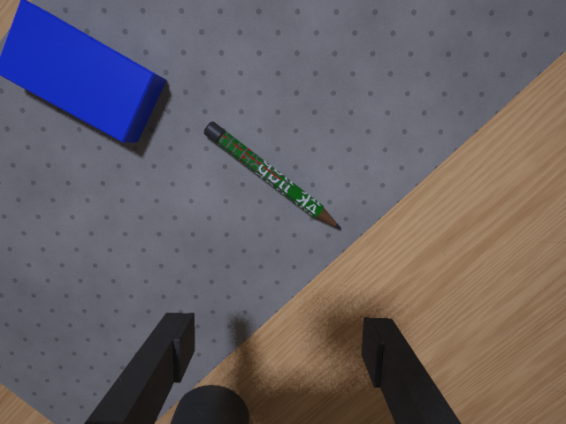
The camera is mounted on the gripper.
Between the pencil at (268, 173) and the block at (79, 73), the distance is 11.2 centimetres.
The actual distance between the spot at pixel (181, 110) and the spot at pixel (374, 294) is close to 16.8 centimetres.
In this photo, of the spot at pixel (125, 321) and the block at (79, 73), the more distant one is the spot at pixel (125, 321).
The pencil at (268, 173) sits 20.3 centimetres from the camera.
Of the spot at pixel (181, 110) and the spot at pixel (69, 401), nearest the camera position is the spot at pixel (181, 110).
The spot at pixel (298, 17) appears at a camera distance of 19.3 centimetres.
From the lens, the spot at pixel (547, 369) is about 24.0 centimetres away.
